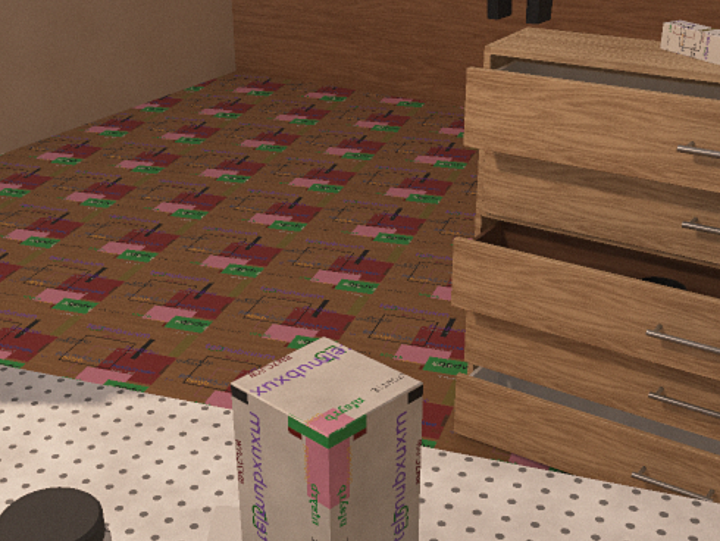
Operator: Quick one: the box at (x=329, y=527) or the point at (x=343, y=269), which is farther out from the camera?
Robot: point at (x=343, y=269)
Operator: how far away is the box at (x=329, y=527) from the point at (x=544, y=96)
Report lengths in centimeters.
Robot: 129.5
Operator: Which of these is closer to the viewer: the point at (x=5, y=540) or the point at (x=694, y=272)?
Robot: point at (x=5, y=540)
Operator: Please tell me whether the point at (x=262, y=513) or the point at (x=437, y=252) is farther from the camera.
Robot: point at (x=437, y=252)
Operator: Distance of the point at (x=5, y=540) relative to the point at (x=437, y=252) (centimeters)?
Robot: 240.4
Operator: Give me the depth of the point at (x=94, y=509). Report lengths in centimeters.
Robot: 54.3
